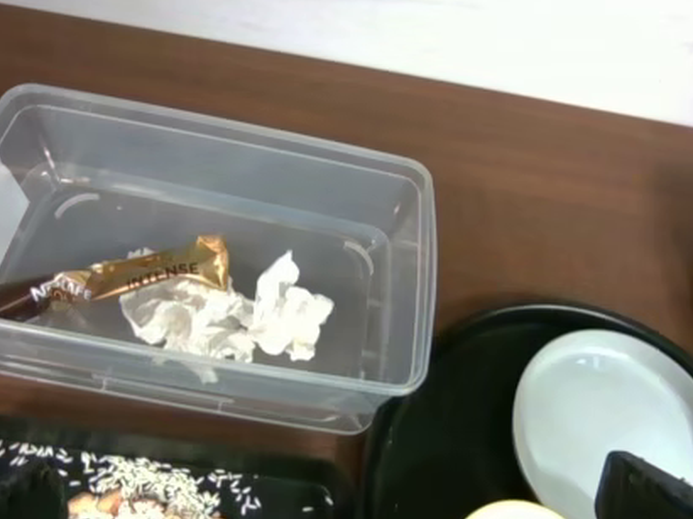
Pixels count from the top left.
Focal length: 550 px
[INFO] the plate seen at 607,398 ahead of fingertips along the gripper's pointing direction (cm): 30.6
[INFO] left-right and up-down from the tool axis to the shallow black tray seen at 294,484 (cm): left by 2.9 and down by 22.6
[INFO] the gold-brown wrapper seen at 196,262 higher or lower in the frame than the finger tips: higher
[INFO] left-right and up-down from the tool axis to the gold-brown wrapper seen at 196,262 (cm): left by 10.2 and down by 8.8
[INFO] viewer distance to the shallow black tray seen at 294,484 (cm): 39.4
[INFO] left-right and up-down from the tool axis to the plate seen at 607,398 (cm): right by 23.1 and down by 21.4
